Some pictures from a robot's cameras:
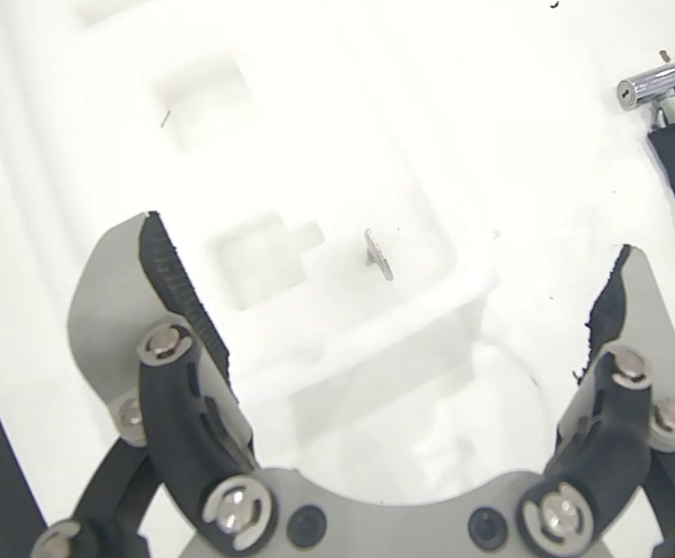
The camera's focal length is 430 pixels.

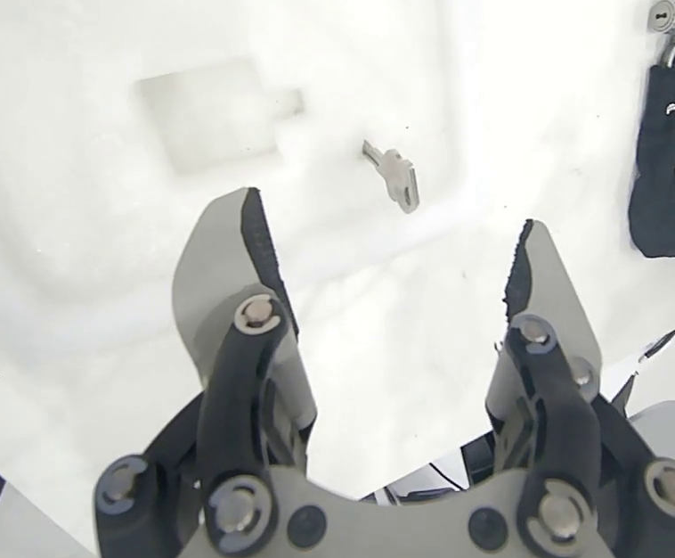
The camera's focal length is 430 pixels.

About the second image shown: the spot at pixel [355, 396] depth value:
28.5 cm
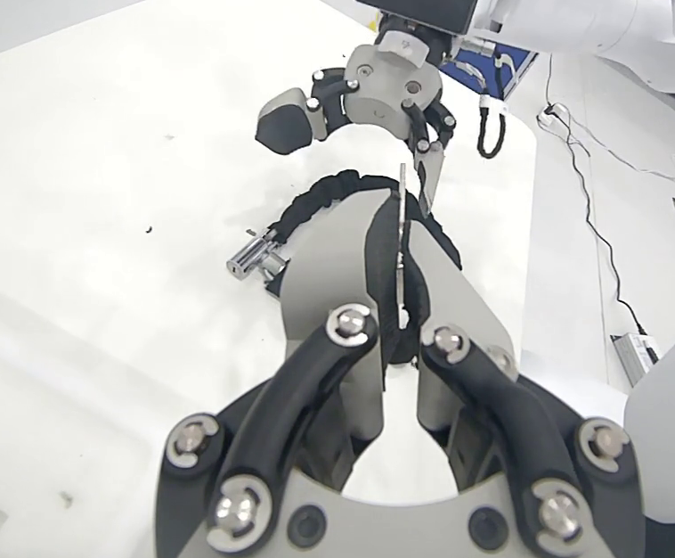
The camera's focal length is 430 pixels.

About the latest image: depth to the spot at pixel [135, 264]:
35.4 cm
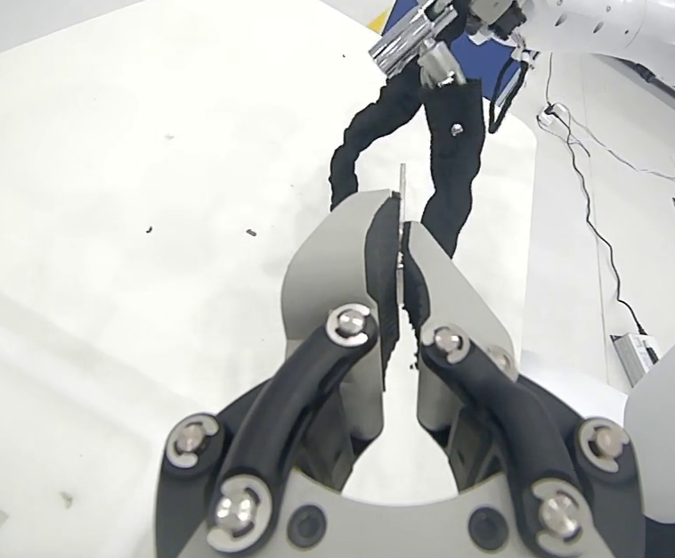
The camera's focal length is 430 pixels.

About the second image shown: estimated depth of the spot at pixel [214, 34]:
14.6 cm
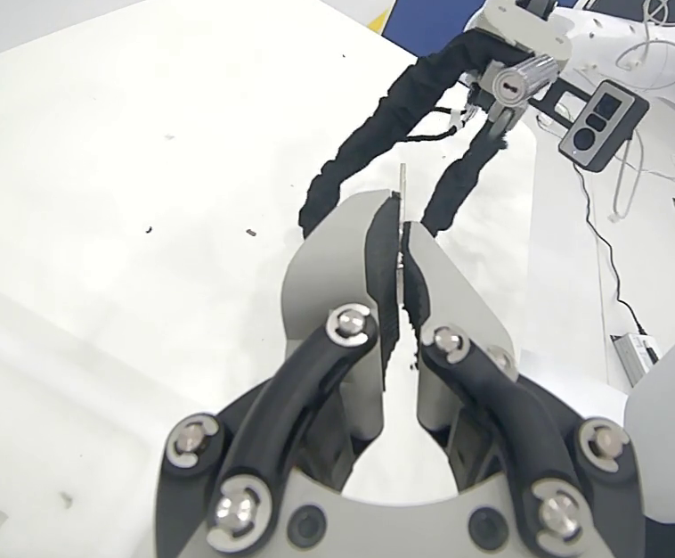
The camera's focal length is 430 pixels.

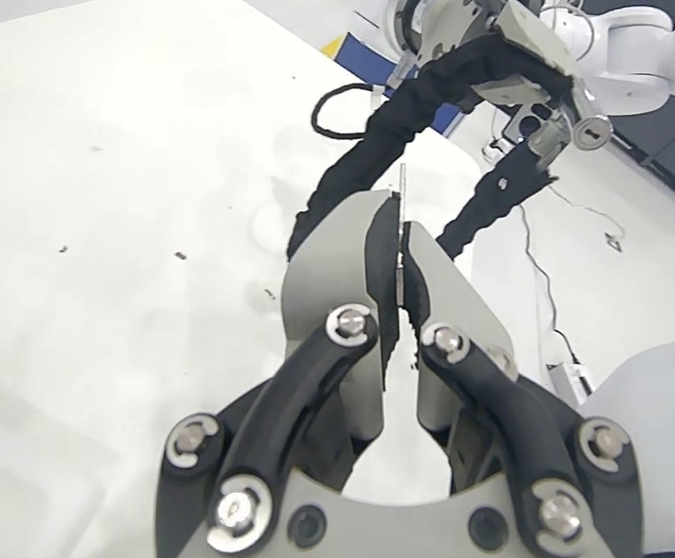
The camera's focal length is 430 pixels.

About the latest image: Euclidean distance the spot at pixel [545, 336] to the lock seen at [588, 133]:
159.5 cm
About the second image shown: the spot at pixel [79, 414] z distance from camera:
23.7 cm
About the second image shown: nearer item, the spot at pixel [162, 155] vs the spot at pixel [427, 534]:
the spot at pixel [427, 534]
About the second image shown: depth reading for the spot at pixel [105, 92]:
14.8 cm
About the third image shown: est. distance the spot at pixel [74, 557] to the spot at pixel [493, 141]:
66.0 cm
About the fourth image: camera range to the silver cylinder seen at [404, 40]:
25.9 cm
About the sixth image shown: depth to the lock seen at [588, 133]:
18.5 cm
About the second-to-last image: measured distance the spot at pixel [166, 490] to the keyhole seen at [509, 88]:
21.6 cm
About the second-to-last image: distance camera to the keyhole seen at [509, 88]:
20.2 cm
